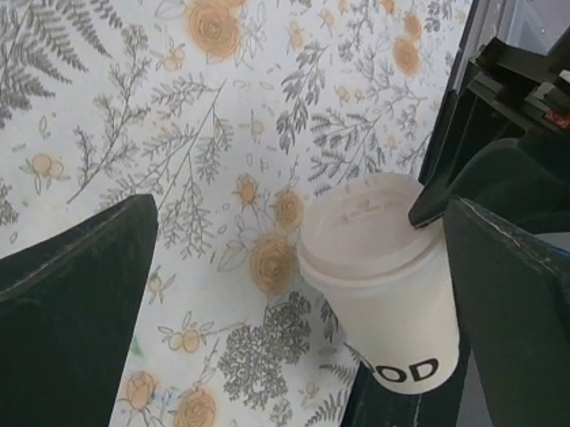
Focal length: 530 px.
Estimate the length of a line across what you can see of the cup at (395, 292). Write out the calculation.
Actual size ≈ 13.9 cm
Opposite edges: (339, 187), (443, 382)
Size in pixels = √((443 − 339)² + (382 − 187)²) = 221 px
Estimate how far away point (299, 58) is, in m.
0.431
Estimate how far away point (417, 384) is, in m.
0.327
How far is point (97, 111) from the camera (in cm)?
31.2
